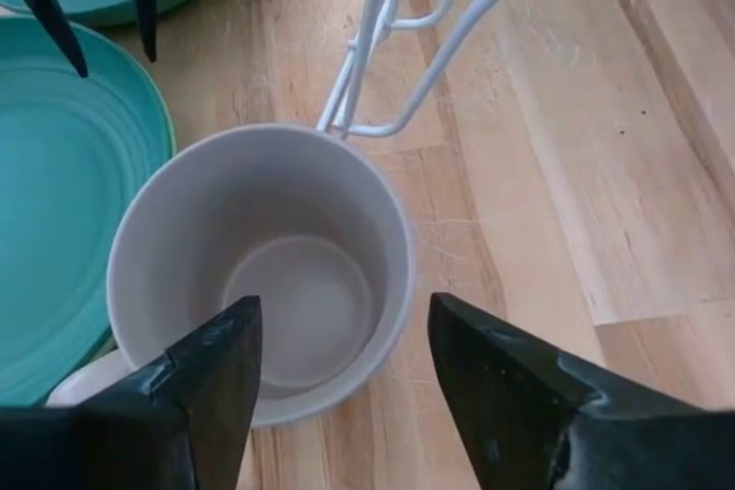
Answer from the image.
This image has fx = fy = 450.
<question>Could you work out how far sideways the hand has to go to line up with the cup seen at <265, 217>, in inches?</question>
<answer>I'd say 1.1in left.</answer>
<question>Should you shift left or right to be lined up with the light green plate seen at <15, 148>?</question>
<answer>Should be left.</answer>
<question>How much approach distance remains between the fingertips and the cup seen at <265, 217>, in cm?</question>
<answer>Around 11.0cm to go.</answer>
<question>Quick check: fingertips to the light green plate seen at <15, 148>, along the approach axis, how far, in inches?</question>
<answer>About 8.0in, forward only.</answer>
